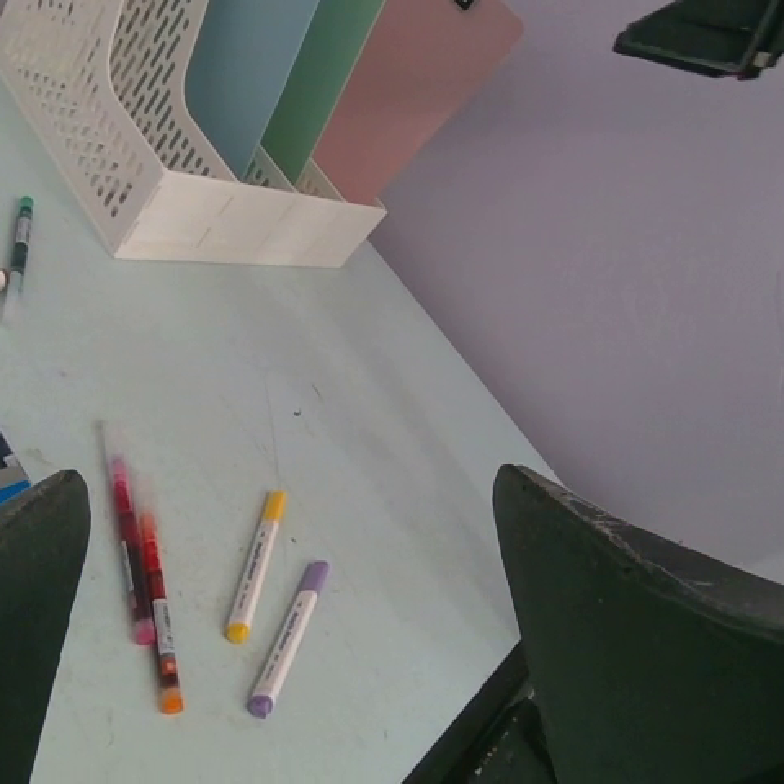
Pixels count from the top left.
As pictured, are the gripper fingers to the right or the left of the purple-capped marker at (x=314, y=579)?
left
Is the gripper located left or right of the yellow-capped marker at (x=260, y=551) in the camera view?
right
